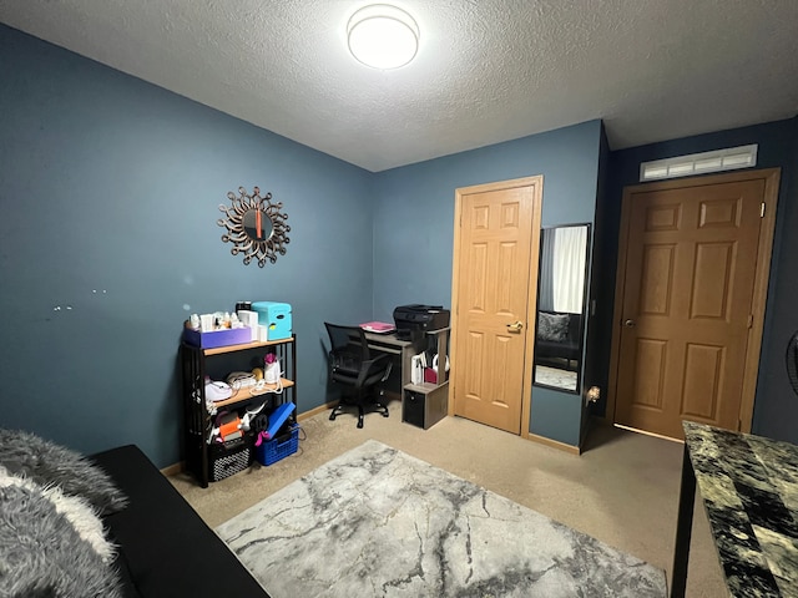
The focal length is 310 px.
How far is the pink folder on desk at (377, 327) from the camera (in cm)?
326.0
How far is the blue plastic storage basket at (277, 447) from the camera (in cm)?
224.8
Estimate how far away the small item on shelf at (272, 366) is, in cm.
235.7
